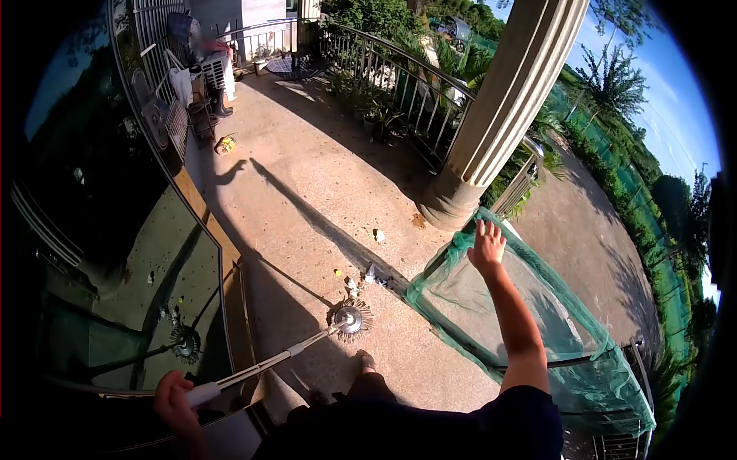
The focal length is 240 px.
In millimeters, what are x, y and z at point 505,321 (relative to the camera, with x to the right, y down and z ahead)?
(258, 169, 361)

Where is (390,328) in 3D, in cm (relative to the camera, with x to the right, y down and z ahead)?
(12.6, 54.9, 124.2)

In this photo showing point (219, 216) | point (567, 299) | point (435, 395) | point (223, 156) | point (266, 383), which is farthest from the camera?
point (223, 156)

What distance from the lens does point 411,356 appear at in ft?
3.883

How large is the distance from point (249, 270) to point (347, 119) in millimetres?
1622

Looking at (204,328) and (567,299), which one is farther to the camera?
(204,328)

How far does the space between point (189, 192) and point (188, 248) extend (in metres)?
0.775

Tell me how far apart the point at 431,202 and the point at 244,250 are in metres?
1.291

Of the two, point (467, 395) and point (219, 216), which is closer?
point (467, 395)

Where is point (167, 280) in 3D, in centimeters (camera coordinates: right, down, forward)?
(-120.4, 30.1, 101.2)

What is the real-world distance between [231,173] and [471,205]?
178.7cm

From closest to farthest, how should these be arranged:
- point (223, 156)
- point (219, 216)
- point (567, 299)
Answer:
point (567, 299)
point (219, 216)
point (223, 156)

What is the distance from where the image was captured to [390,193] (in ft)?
5.620

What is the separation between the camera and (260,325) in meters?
1.116

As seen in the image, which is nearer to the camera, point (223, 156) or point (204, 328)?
point (204, 328)

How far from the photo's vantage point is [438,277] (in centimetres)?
93.2

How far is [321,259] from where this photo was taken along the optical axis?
4.541 ft

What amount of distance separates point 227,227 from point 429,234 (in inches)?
53.61

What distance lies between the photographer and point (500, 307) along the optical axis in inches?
15.11

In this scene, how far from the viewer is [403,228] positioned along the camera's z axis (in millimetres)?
1599

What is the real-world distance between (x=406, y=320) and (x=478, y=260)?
0.941 meters

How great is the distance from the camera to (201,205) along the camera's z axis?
104.5cm

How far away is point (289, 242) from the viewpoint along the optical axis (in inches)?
55.70
